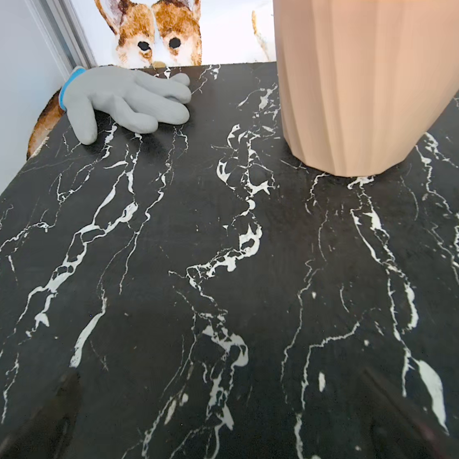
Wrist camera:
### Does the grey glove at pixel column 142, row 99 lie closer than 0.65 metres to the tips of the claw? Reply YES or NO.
YES

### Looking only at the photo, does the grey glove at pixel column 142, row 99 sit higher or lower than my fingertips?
higher

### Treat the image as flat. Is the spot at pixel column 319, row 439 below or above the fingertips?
below

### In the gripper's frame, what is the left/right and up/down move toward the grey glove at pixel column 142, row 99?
0.081 metres left, 0.066 metres up

